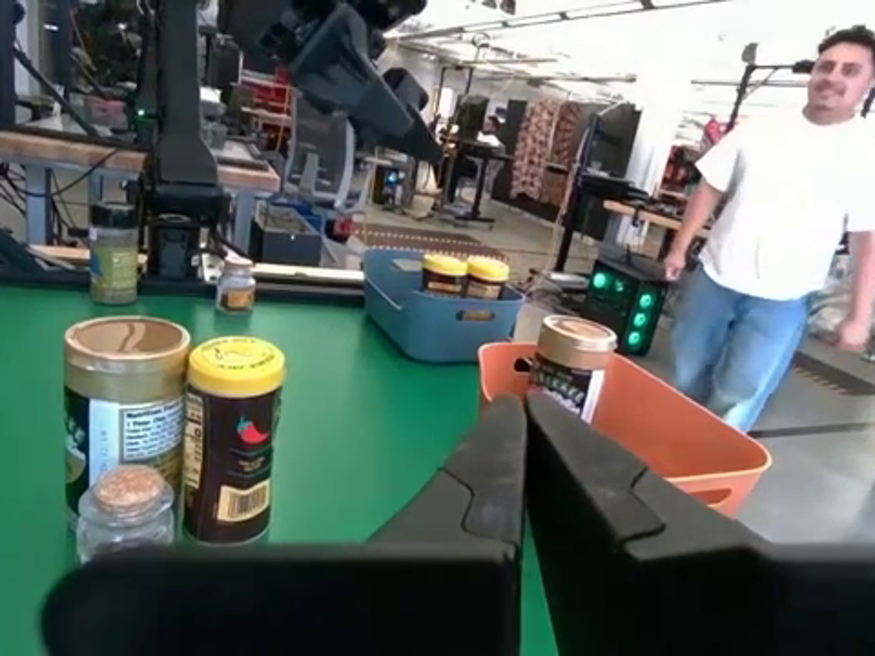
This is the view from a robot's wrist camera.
Q1. Which direction, left or right, do you sweep the jar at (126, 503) to get it farther from the gripper, as the camera sees it?
A1. Left

Q2. If the gripper needs to retreat from the jar, does it go left or right from the camera's viewpoint?
A2. Right

